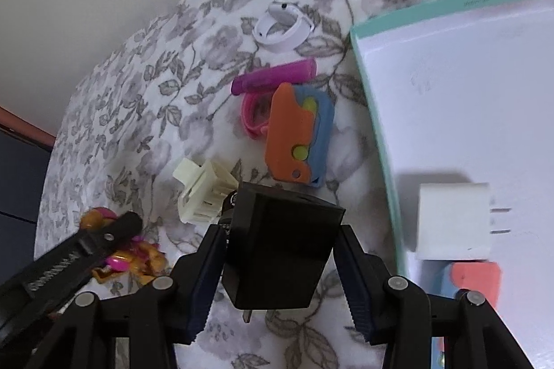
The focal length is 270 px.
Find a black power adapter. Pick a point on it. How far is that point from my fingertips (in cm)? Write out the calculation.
Where the fingertips would meet: pixel (279, 234), depth: about 12.9 cm
Black power adapter: pixel (279, 246), depth: about 10.2 cm
Ahead = object depth - fingertip depth = 10.2 - 12.9 = -2.7 cm
Right of the fingertips: about 0.0 cm
Down from the fingertips: about -0.3 cm
Straight-line distance = sqrt(ahead^2 + right^2 + down^2) = sqrt((-2.7)^2 + 0.0^2 + (-0.3)^2) = 2.7 cm
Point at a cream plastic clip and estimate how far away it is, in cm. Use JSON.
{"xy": [205, 190], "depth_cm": 20.7}
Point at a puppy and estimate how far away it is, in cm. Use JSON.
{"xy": [129, 257], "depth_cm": 16.3}
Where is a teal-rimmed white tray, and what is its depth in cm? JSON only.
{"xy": [379, 130], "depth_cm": 15.5}
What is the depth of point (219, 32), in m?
0.326
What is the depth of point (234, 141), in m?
0.249
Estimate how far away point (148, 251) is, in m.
0.177
